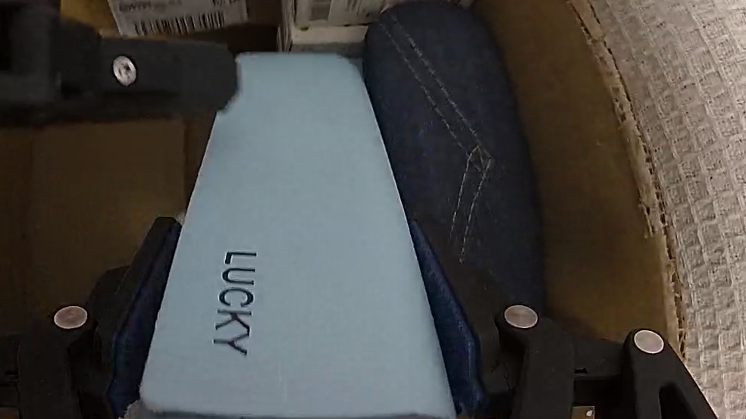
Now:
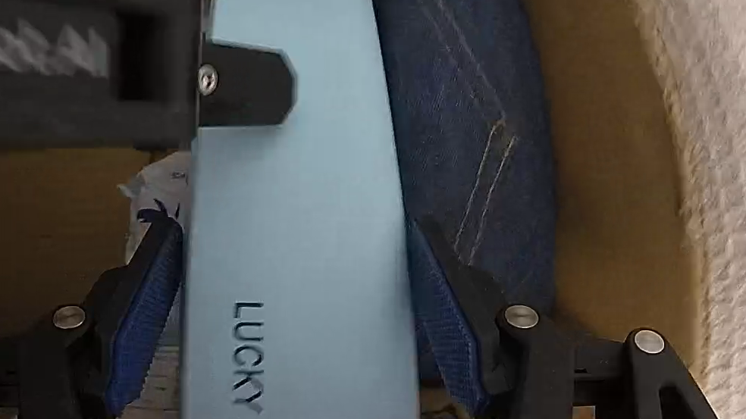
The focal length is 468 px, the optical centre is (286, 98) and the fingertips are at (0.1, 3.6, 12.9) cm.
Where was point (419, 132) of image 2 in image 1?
[406, 162]
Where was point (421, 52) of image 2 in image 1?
[401, 91]
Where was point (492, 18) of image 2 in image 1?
[465, 55]
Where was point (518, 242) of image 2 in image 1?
[502, 259]
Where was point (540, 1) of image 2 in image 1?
[510, 37]
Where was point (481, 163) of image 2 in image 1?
[461, 185]
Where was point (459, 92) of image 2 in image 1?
[435, 123]
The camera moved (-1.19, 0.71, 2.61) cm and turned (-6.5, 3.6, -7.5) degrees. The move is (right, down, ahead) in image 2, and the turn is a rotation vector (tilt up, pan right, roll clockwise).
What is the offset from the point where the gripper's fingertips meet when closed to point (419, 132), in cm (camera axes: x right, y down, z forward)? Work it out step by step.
In image 1: (406, 162)
Lens distortion: small
Without the rotation = (406, 162) rotated by (6.5, -3.6, 7.5) degrees = (368, 121)
Disparity in x = 368 - 419 = -51 px
Pixels from centre = 368 - 286 = 82 px
Depth = (focal length * move right - pixels from centre * move ahead) / disparity = (468 * (-1.19) - 82 * 2.61) / (-51) = (-556.92 - 214.02) / (-51) = -770.94 / (-51) = 15.1 cm
Right of the camera = (x - centre x) * depth / focal length = (419 - 286) * 15.1 / 468 = 4.3 cm
Down from the camera = (y - centre y) * depth / focal length = (132 - 98) * 15.1 / 468 = 1.1 cm
Offset = (right, down, depth) - fingertips = (4.3, 1.1, 15.1) - (0.1, 3.6, 12.9) = (4.2, -2.5, 2.2) cm
Between the fingers? no
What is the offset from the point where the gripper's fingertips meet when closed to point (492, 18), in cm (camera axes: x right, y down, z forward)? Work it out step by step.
In image 1: (465, 55)
Lens distortion: too large to triangulate
Depth by eye ≈ 15.7 cm
Right of the camera ≈ 7.5 cm
Down from the camera ≈ -2.9 cm
Offset = (right, down, depth) - fingertips = (7.5, -2.9, 15.7) - (0.1, 3.6, 12.9) = (7.4, -6.5, 2.8) cm
Between the fingers? no
